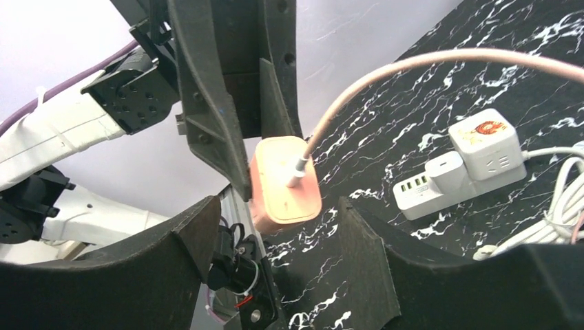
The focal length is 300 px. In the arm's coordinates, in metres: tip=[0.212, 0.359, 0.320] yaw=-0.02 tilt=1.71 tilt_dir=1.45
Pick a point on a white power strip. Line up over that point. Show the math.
White power strip: at (424, 192)
Going straight down, the gripper lands at: (276, 203)
Offset right in the picture ≈ 0.049 m
Offset up in the picture ≈ 0.186 m
Picture right, in the arm's axes = (cos(yaw), sin(yaw)) = (cos(-0.02), sin(-0.02)) = (1.000, -0.020)
Picture up, in the arm's axes = (-sin(yaw), cos(yaw)) = (0.020, 1.000)
Move = offset right · picture right + offset up · picture up = 0.049 · (1.000, -0.020) + 0.186 · (0.020, 1.000) = (0.053, 0.185) m
New position = tip + move = (0.212, 0.359) + (0.053, 0.185) = (0.265, 0.544) m
Distance to move = √(0.053² + 0.185²) = 0.192 m
Lined up to begin with (within 0.02 m)? 0.192 ≥ 0.02, so no
